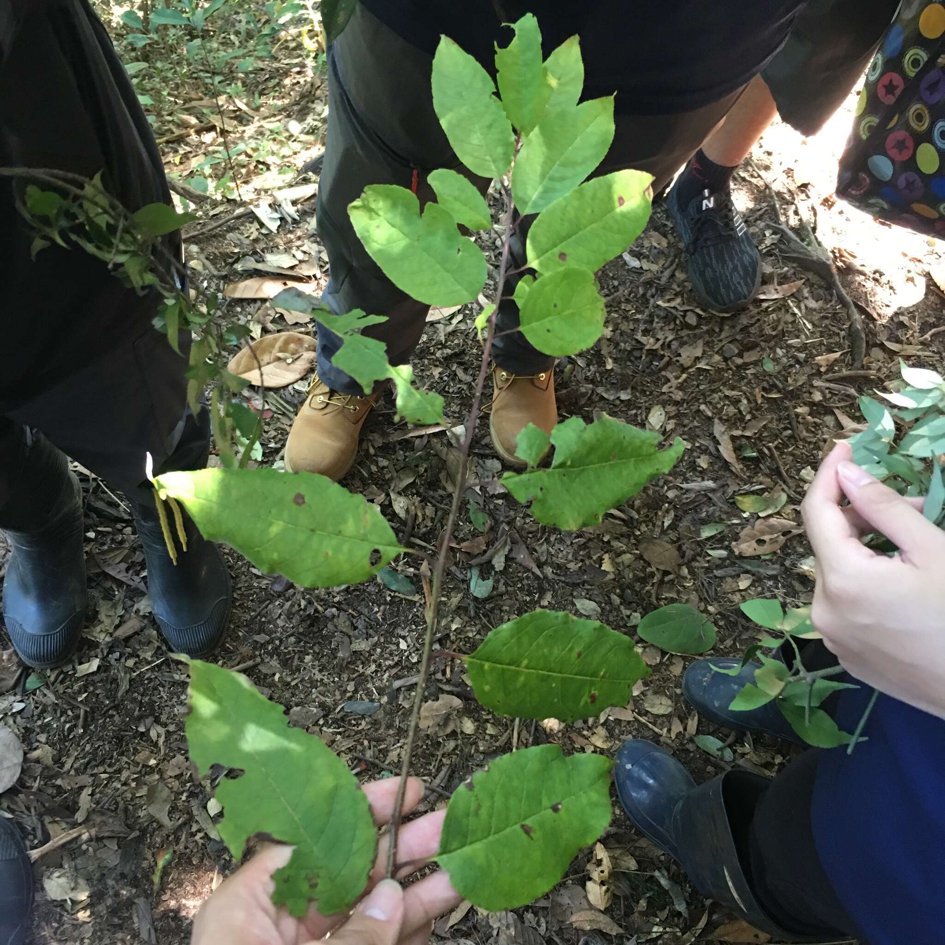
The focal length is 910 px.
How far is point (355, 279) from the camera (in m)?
0.99
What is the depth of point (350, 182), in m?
0.92
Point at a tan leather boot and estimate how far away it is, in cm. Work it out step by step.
Position in the image: (327, 432)
Opposite edges: (305, 471), (346, 394)
Size in the image = √((346 - 305)² + (471 - 394)²) = 87 px
Physical size ≈ 11.5 cm
Distance = focal length · physical size / size in the image = 910 · 11.5 / 87 = 120.3 cm
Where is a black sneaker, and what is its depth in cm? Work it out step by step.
Position in the image: (717, 249)
Opposite edges: (678, 185), (740, 307)
Size in the image = √((740 - 678)² + (307 - 185)²) = 137 px
Physical size ≈ 21.6 cm
Distance = focal length · physical size / size in the image = 910 · 21.6 / 137 = 143.5 cm
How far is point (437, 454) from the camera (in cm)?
126.8
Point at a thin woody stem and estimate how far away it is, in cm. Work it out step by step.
Position in the image: (443, 543)
Opposite edges: (386, 874), (509, 194)
Size in the image = √((509 - 386)² + (874 - 194)²) = 691 px
Physical size ≈ 47.3 cm
Distance = focal length · physical size / size in the image = 910 · 47.3 / 691 = 62.3 cm
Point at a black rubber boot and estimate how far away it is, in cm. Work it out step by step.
Position in the image: (186, 585)
Opposite edges: (152, 507), (209, 651)
Size in the image = √((209 - 152)² + (651 - 507)²) = 155 px
Physical size ≈ 18.7 cm
Distance = focal length · physical size / size in the image = 910 · 18.7 / 155 = 109.8 cm
